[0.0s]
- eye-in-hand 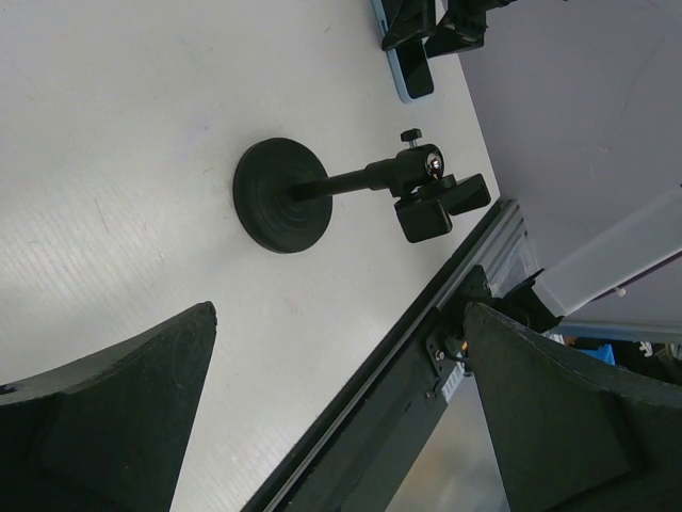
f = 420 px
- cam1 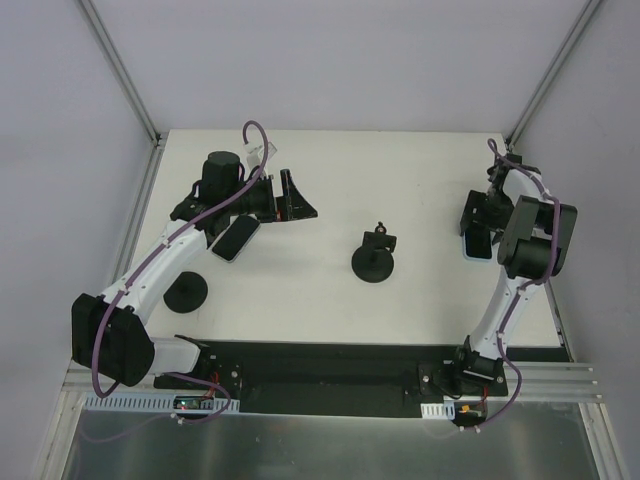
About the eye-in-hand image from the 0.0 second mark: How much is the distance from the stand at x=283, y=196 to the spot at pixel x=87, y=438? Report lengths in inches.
13.1 in
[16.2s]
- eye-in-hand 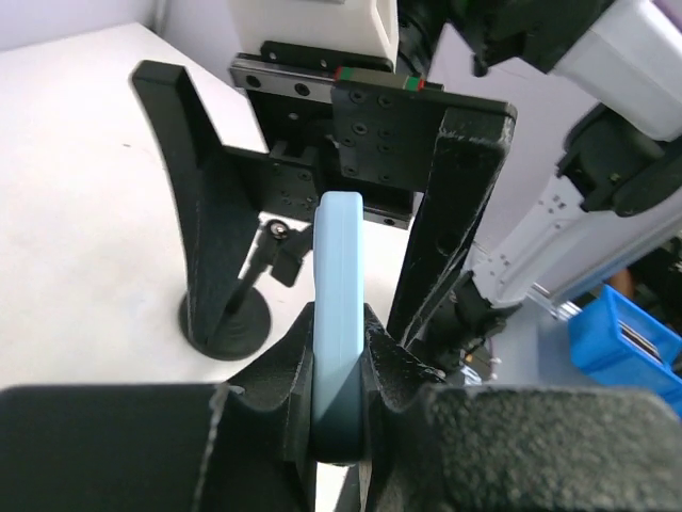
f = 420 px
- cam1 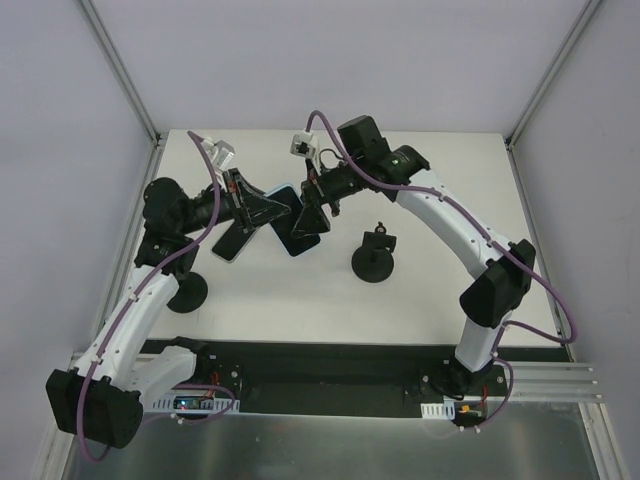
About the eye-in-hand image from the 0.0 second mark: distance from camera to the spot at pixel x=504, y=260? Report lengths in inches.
30.0 in
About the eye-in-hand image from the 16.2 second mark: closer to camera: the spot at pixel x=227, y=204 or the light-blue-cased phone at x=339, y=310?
the light-blue-cased phone at x=339, y=310
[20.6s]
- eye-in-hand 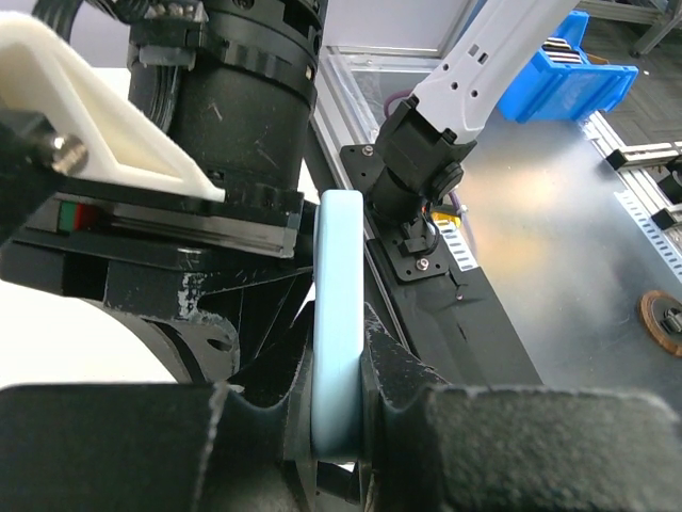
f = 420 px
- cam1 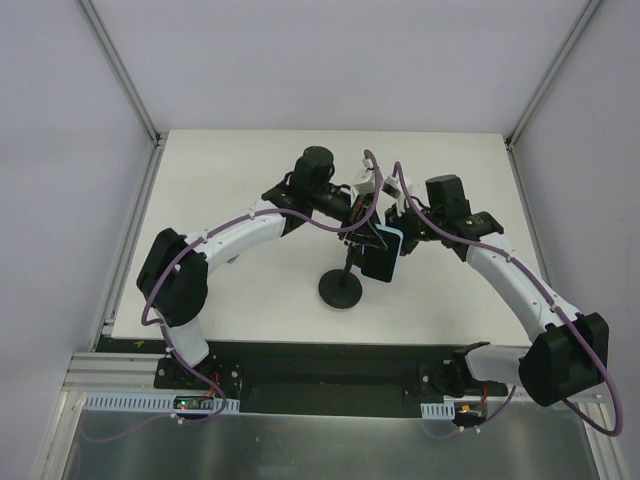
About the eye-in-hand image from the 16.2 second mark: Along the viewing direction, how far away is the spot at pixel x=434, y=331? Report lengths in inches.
25.7 in
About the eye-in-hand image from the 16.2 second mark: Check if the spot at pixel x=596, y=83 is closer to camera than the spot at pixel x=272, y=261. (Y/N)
Y
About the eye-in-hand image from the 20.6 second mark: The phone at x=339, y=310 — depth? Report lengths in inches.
4.2 in
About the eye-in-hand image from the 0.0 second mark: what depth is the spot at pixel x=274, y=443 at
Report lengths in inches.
15.7 in
